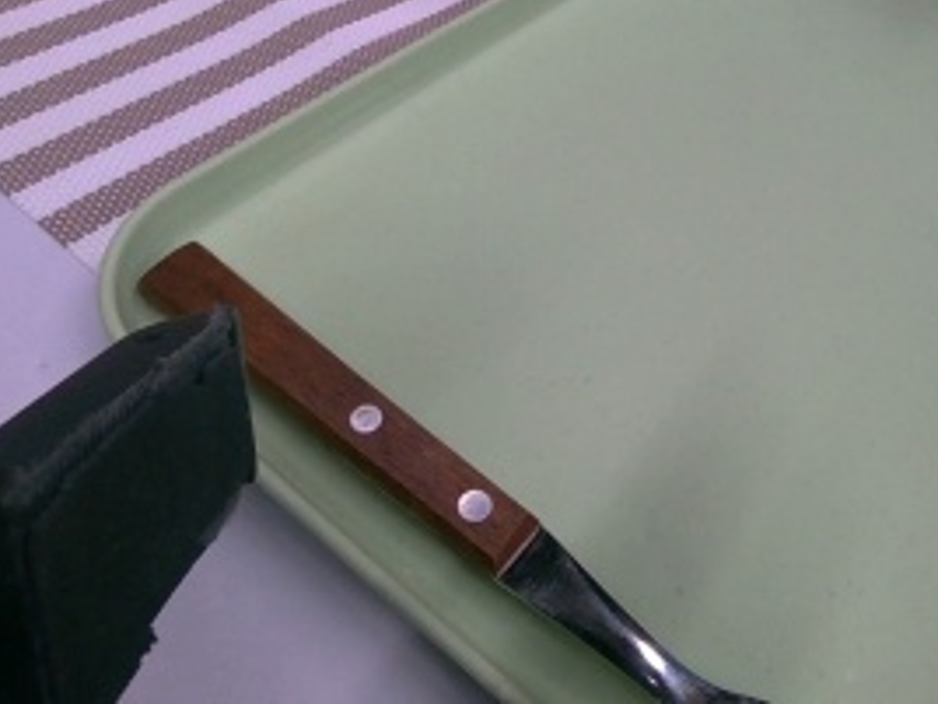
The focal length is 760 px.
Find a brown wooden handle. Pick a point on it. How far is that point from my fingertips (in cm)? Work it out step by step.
Where the fingertips would meet: at (618, 334), depth ≈ 11.4 cm
Brown wooden handle: at (190, 281), depth ≈ 16.2 cm
Forward = object depth - fingertip depth = 16.2 - 11.4 = 4.8 cm
Right of the fingertips ≈ -8.7 cm
Down from the fingertips ≈ -0.8 cm
Distance = sqrt(forward^2 + right^2 + down^2) = sqrt(4.8^2 + (-8.7)^2 + (-0.8)^2) = 10.0 cm
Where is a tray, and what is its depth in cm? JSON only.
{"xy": [680, 218], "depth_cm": 21.0}
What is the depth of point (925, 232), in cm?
22.3
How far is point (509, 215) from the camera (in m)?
0.200
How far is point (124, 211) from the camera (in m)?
0.185
